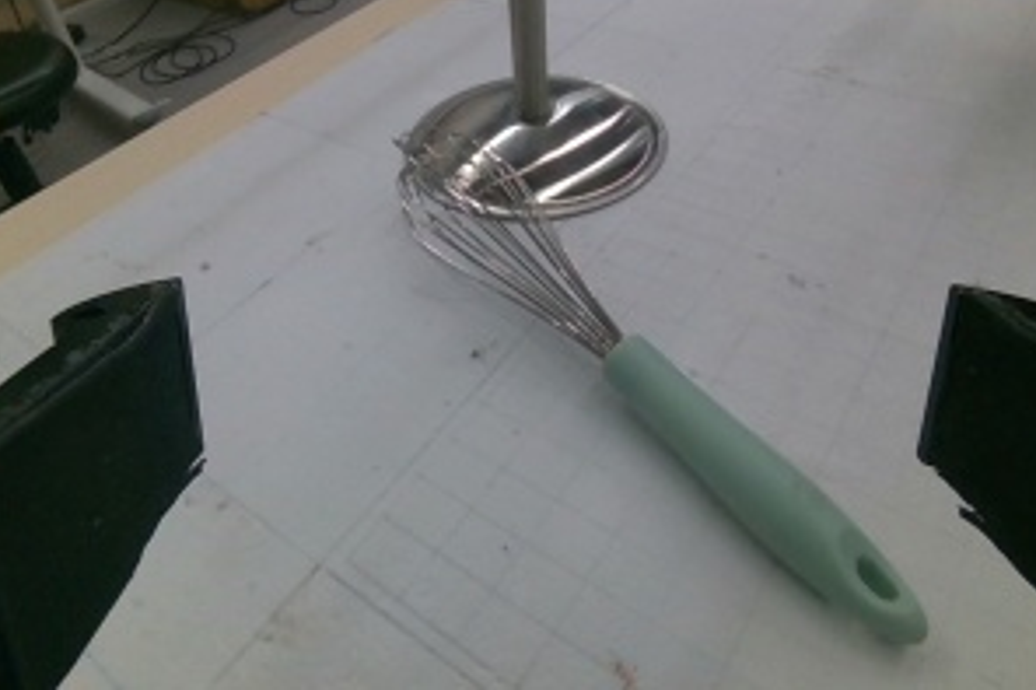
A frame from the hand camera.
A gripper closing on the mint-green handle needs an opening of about 0.024 metres.
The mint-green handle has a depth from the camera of 0.242 metres.
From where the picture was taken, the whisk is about 0.369 metres away.
